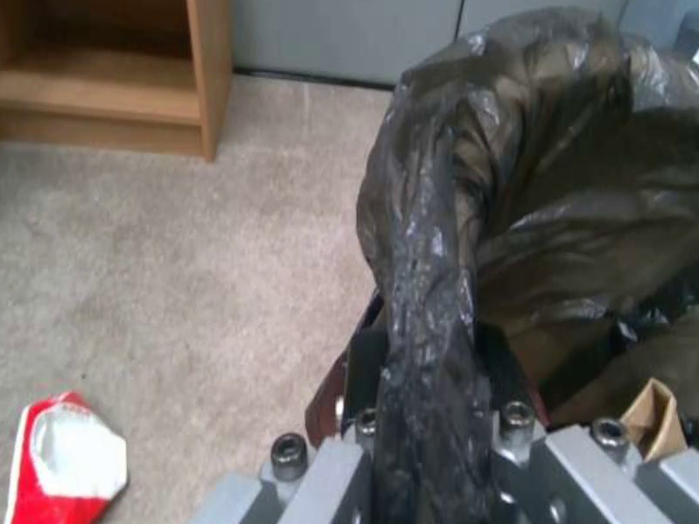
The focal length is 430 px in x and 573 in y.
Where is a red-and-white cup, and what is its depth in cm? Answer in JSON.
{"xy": [59, 491], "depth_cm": 46.4}
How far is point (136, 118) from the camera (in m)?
0.852
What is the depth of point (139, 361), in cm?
61.1
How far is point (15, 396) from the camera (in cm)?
55.3
